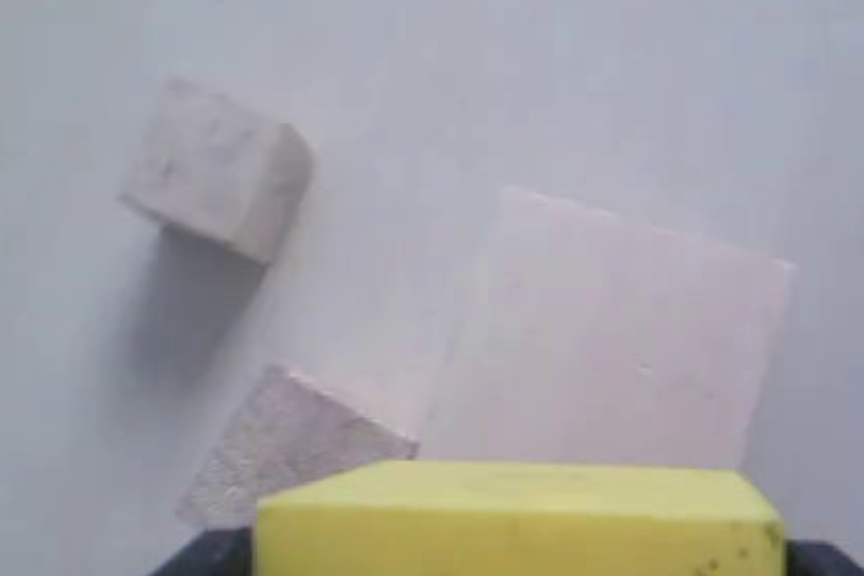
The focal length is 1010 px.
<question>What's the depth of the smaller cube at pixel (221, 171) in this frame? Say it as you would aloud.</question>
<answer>three hundred two millimetres</answer>
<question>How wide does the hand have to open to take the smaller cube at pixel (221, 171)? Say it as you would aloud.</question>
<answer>fifty-one millimetres</answer>
